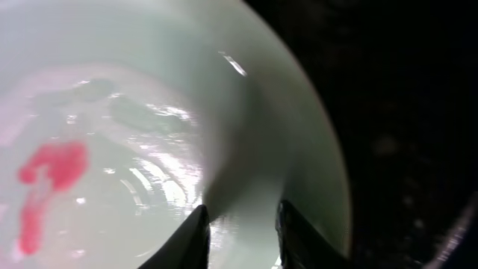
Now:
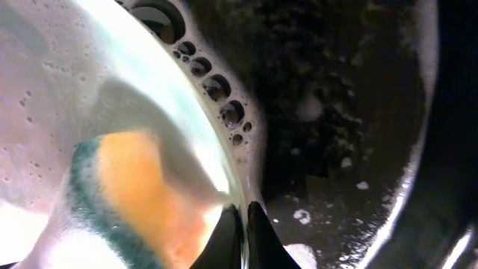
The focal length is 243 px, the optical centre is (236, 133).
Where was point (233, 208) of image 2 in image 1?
on the gripper
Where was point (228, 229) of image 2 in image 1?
on the gripper
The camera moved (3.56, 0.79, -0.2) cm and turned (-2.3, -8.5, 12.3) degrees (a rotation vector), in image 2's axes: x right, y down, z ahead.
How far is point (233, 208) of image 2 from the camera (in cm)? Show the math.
Same point in image 1: it moves with the camera, so can't triangulate
Depth by eye ≈ 8.8 cm
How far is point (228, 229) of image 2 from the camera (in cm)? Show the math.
Same point in image 1: it moves with the camera, so can't triangulate
Depth by eye ≈ 7.2 cm
